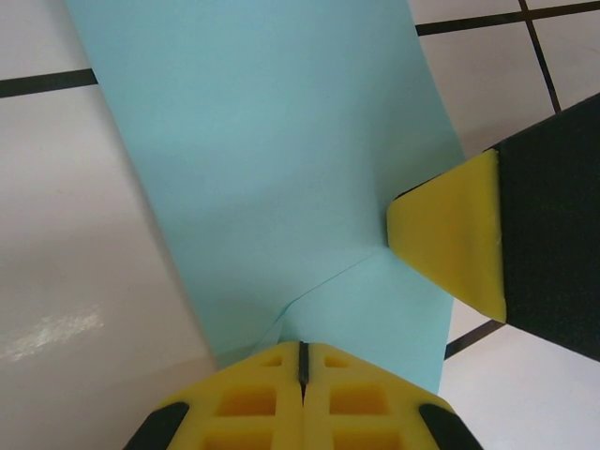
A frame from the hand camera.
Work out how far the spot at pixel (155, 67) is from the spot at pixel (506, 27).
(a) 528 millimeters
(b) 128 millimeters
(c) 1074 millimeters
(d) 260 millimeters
(b)
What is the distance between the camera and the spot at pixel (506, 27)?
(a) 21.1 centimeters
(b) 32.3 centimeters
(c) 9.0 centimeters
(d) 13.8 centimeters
(d)
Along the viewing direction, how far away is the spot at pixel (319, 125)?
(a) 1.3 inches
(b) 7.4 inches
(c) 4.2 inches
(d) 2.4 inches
(c)
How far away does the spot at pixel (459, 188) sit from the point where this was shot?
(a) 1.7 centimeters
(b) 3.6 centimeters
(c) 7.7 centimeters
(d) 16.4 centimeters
(c)
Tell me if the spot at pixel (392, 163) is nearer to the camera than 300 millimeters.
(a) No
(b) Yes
(b)
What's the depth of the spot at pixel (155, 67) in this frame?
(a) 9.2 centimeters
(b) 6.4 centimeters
(a)
